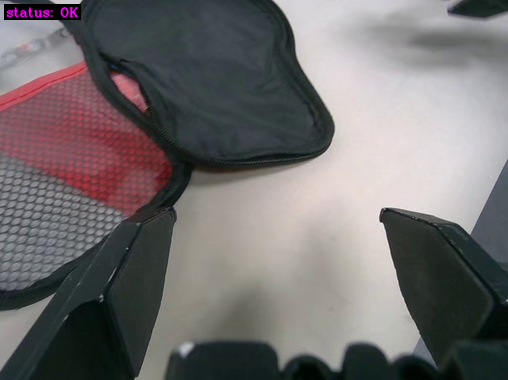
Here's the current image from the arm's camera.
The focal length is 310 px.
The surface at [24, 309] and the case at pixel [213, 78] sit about 6.9 inches from each other.
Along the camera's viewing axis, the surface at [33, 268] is 5.4 inches out.
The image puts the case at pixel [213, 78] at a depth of 8.9 inches.
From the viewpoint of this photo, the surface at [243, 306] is 5.5 inches away.
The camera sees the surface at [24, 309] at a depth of 5.2 inches.
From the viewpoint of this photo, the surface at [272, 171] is 7.3 inches away.
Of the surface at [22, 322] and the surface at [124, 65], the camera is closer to the surface at [22, 322].
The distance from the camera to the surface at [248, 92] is 8.7 inches.
